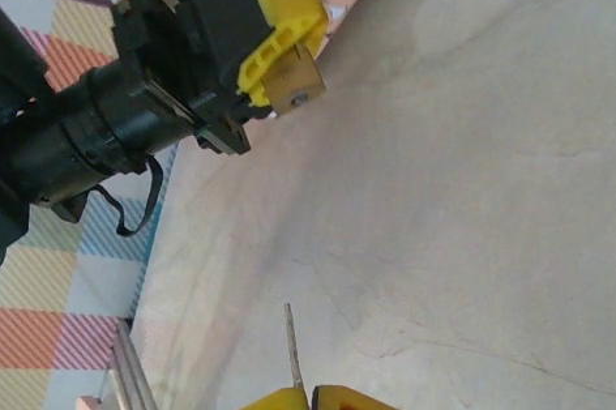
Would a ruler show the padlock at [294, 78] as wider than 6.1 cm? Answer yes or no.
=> no
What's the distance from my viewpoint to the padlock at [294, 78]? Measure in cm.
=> approximately 26.5 cm
